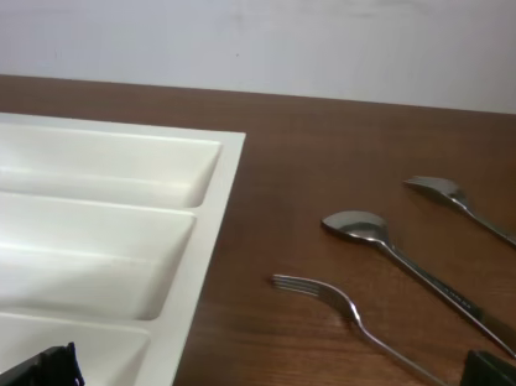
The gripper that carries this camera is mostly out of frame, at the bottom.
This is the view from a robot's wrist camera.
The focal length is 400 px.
Measured left/right from the fingertips, the fork at (444,191) sits 17.5 cm to the right.
The remaining forward travel before the fingers are even with the spoon at (356,224) is 25.0 cm.
To bring the tool in line with the spoon at (356,224), nudge it right.
The straight-line distance between the gripper tips and the tray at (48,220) is 27.5 cm.
The approach depth from the fingertips to the fork at (444,191) is about 30.4 cm.
